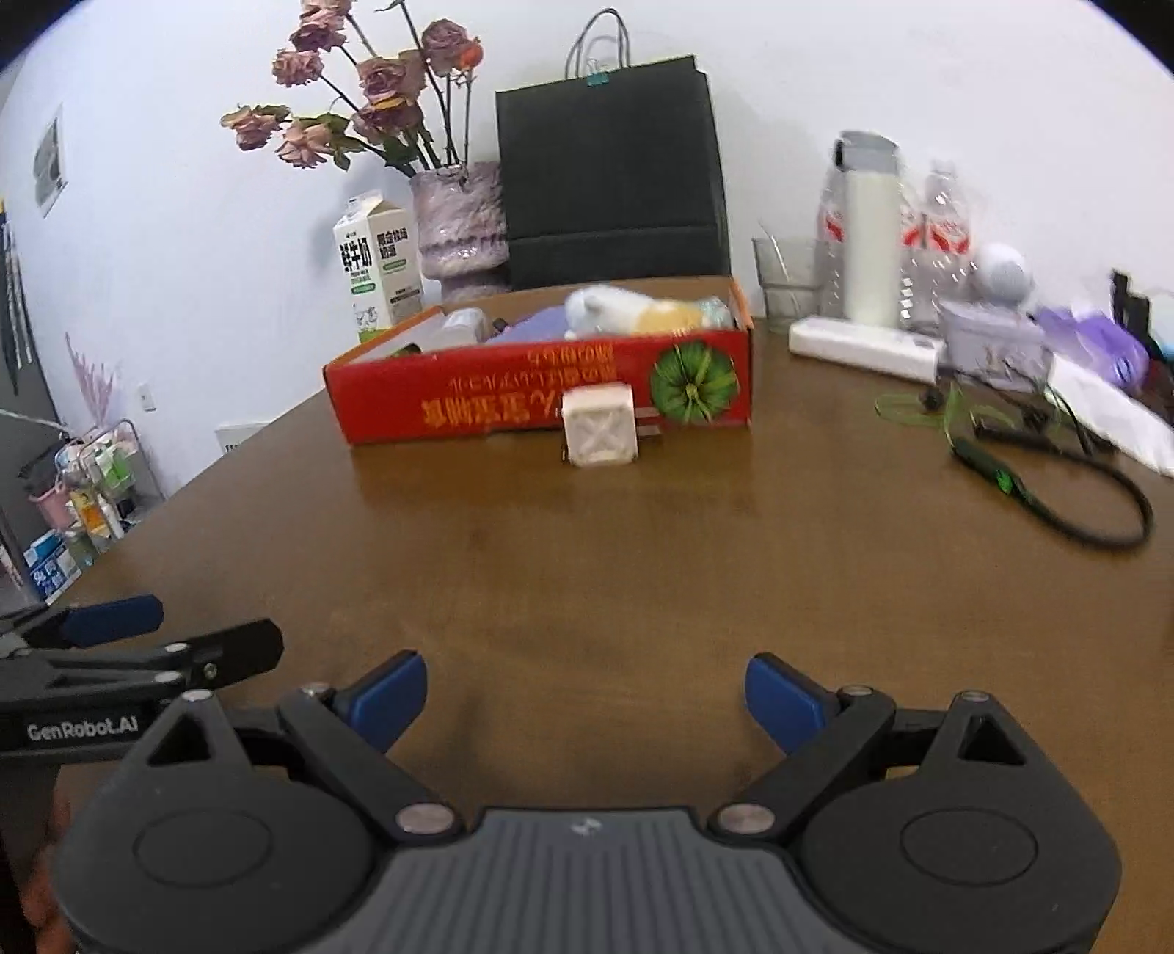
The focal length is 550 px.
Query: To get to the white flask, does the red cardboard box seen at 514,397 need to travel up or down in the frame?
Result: Up.
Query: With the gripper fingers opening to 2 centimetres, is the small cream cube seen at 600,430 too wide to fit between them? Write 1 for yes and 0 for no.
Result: 1
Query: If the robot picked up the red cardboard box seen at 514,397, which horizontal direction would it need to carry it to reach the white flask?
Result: Right.
